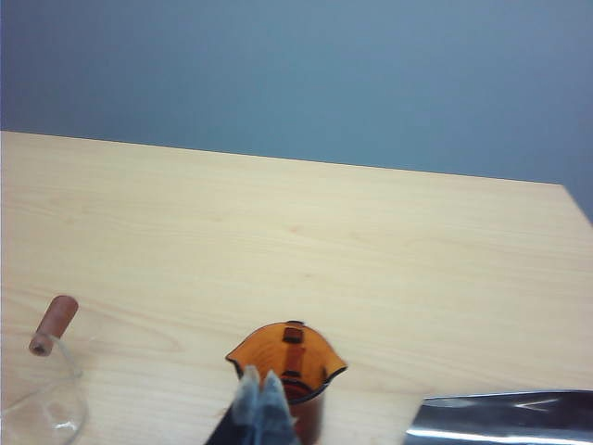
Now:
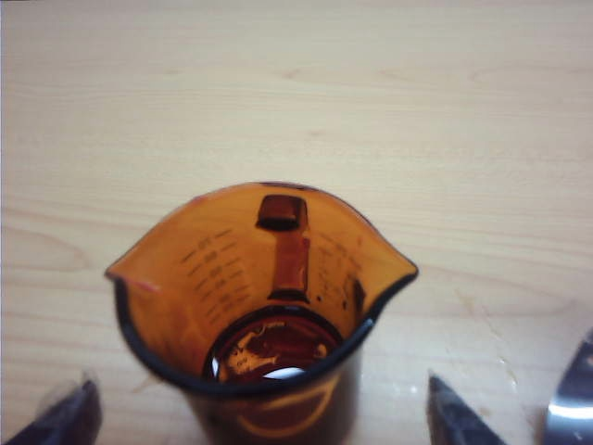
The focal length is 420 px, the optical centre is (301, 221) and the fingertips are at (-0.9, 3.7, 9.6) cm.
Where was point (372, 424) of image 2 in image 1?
[328, 439]
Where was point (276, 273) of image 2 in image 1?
[287, 363]
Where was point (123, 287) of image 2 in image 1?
[237, 364]
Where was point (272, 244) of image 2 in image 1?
[287, 349]
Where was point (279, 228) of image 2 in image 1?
[290, 342]
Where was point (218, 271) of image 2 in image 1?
[263, 359]
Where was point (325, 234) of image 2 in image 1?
[311, 346]
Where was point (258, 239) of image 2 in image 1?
[281, 346]
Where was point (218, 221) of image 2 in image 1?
[267, 337]
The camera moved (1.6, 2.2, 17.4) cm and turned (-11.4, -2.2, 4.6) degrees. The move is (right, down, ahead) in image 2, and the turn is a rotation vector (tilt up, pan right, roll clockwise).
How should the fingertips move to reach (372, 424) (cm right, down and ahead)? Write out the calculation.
Match in image 1: (328, 439)
Lens distortion: small
With the camera's turn undone = (328, 439) rotated by (11.4, 2.2, -4.6) degrees = (355, 339)
Disparity in y = 339 - 424 = -85 px
Pixels from centre = 339 - 221 = 118 px
Depth = (focal length × move down - pixels from centre × move ahead) / disparity = (420 × 2.2 - 118 × 17.4) / (-85) = (924 - 2053.2) / (-85) = -1129.2 / (-85) = 13.3 cm
Right of the camera = (x - centre x) × depth / focal length = (372 - 301) × 13.3 / 420 = 2.2 cm
Down from the camera = (y - centre y) × depth / focal length = (424 - 221) × 13.3 / 420 = 6.4 cm
Offset = (right, down, depth) - fingertips = (2.2, 6.4, 13.3) - (-0.9, 3.7, 9.6) = (3.1, 2.7, 3.7) cm
Between the fingers? no
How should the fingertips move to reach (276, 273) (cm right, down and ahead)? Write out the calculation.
Match in image 1: (287, 363)
Lens distortion: small
With the camera's turn undone = (287, 363) rotated by (11.4, 2.2, -4.6) degrees = (311, 275)
Disparity in x = 311 - 276 = 35 px
Pixels from centre = 311 - 301 = 10 px
Depth = (focal length × move right - pixels from centre × move ahead) / disparity = (420 × 1.6 - 10 × 17.4) / 35 = (672 - 174) / 35 = 498 / 35 = 14.2 cm
Right of the camera = (x - centre x) × depth / focal length = (276 - 301) × 14.2 / 420 = -0.8 cm
Down from the camera = (y - centre y) × depth / focal length = (273 - 221) × 14.2 / 420 = 1.8 cm
Offset = (right, down, depth) - fingertips = (-0.8, 1.8, 14.2) - (-0.9, 3.7, 9.6) = (0.1, -1.9, 4.6) cm
Between the fingers? no
